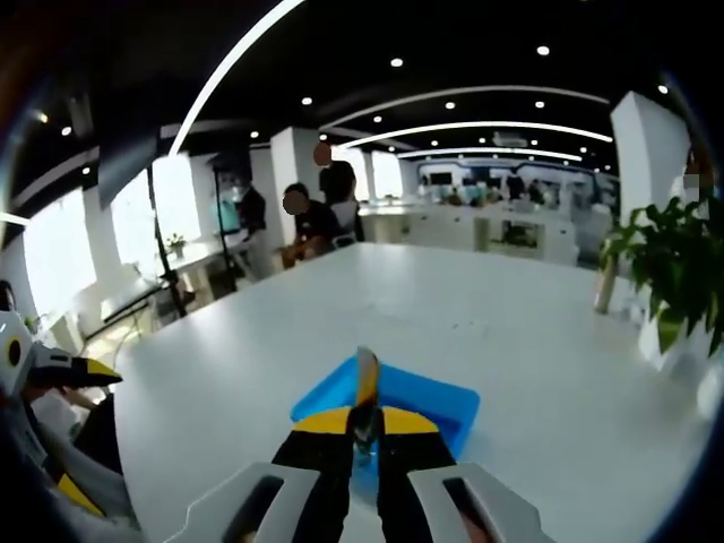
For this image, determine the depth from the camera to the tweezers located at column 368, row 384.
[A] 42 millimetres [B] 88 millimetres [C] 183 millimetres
B
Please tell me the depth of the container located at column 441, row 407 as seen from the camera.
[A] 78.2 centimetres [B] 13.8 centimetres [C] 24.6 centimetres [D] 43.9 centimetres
C
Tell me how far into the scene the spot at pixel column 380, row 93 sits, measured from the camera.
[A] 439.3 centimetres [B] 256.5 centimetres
B
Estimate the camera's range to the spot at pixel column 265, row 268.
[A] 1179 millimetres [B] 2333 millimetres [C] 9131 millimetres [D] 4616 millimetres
B
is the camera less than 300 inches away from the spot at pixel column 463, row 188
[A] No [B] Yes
B
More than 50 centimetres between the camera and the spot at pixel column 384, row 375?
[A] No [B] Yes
A
